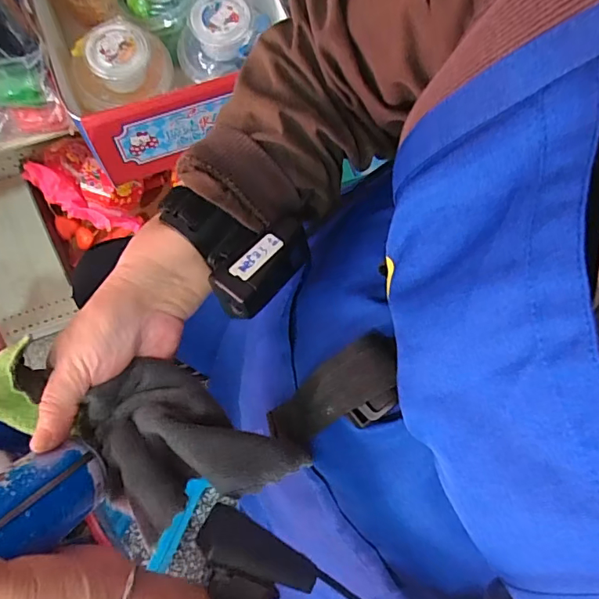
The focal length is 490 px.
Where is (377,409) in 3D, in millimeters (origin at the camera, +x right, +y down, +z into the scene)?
(41, 60, 260)

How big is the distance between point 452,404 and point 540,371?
39 mm

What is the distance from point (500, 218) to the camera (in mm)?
183

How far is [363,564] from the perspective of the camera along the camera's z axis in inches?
12.68

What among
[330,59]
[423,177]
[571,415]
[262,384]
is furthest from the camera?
[262,384]

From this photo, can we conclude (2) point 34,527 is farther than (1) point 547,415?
Yes

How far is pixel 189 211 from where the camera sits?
0.30 m

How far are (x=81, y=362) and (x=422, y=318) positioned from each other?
0.640ft

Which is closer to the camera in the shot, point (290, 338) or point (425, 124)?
point (425, 124)

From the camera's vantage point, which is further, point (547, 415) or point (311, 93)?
point (311, 93)

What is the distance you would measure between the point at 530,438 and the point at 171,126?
0.43m

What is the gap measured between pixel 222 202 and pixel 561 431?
0.21m

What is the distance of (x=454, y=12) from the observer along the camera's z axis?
0.785ft

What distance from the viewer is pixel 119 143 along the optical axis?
470 millimetres

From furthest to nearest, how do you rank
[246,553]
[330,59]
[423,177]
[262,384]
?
[262,384]
[330,59]
[246,553]
[423,177]

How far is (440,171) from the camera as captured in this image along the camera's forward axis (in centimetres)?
20.5

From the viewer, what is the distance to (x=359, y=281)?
0.30 metres

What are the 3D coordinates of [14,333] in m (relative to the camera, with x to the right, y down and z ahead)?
(-0.564, 0.069, 0.916)

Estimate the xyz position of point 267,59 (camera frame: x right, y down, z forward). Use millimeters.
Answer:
(-21, -149, 316)

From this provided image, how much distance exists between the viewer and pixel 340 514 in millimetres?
313

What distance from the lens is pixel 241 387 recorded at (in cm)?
44.4

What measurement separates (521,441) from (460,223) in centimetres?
8.4

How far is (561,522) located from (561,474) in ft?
0.06
